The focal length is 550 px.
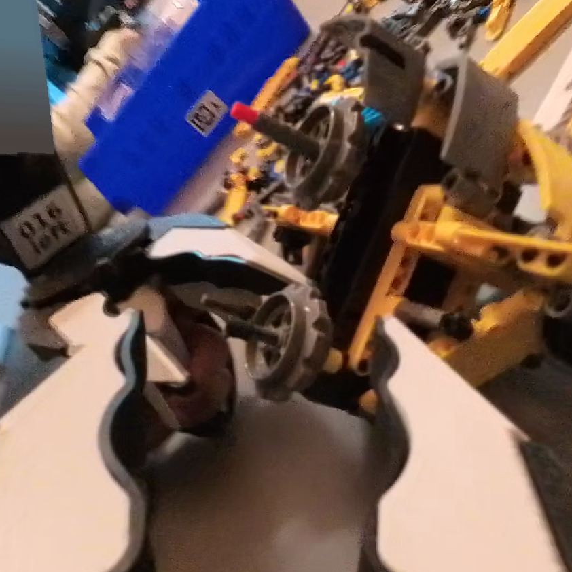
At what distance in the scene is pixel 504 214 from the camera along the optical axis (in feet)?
0.625

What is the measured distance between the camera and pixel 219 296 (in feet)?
0.806

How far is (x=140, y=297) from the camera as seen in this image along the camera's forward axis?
27.2 cm

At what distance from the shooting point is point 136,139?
614mm

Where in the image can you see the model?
(426, 239)

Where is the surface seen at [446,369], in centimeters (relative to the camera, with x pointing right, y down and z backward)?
(3.2, 1.8, -10.9)

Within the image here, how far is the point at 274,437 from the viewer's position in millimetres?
291

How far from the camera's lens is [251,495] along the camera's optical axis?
10.89 inches

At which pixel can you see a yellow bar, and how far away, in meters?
[553, 6], 0.329 meters

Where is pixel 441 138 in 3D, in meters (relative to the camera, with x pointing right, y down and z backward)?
(0.052, -0.048, -0.197)

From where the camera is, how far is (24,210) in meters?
0.272

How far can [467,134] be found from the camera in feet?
0.566
